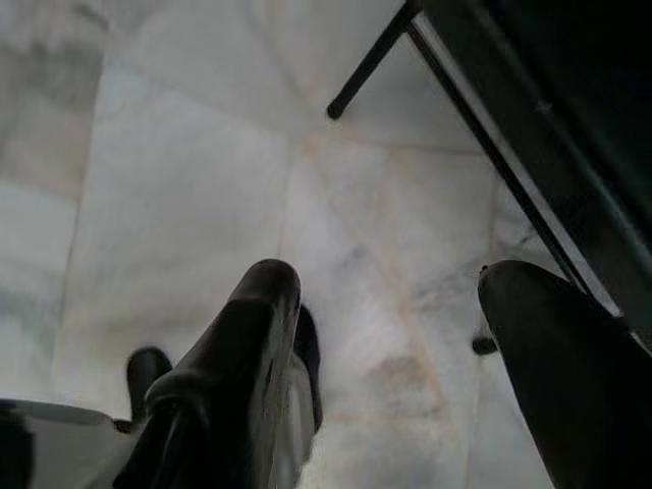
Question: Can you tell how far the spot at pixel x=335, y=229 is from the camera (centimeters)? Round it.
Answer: 61 centimeters, roughly.

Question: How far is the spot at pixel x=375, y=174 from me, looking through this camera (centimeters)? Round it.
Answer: I'd say 61 centimeters.

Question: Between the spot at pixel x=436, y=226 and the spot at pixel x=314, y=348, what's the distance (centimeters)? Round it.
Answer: It's about 26 centimeters.

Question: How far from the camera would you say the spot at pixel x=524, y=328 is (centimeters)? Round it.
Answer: Around 8 centimeters.

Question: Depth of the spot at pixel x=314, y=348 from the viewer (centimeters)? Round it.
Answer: It's about 61 centimeters away.

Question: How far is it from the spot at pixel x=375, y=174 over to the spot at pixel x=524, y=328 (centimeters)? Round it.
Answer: It's about 54 centimeters.

